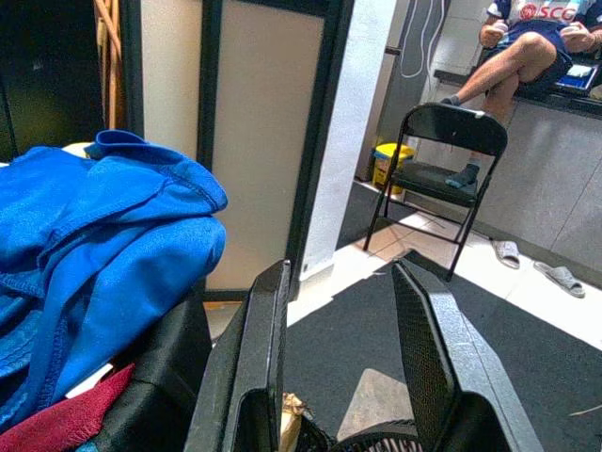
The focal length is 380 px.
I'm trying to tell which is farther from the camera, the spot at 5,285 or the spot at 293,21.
Of the pair the spot at 5,285 and the spot at 293,21, the one farther out is the spot at 293,21.
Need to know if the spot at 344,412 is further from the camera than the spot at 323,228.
No.
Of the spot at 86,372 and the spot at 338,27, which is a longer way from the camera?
Between the spot at 86,372 and the spot at 338,27, the one lying at greater depth is the spot at 338,27.
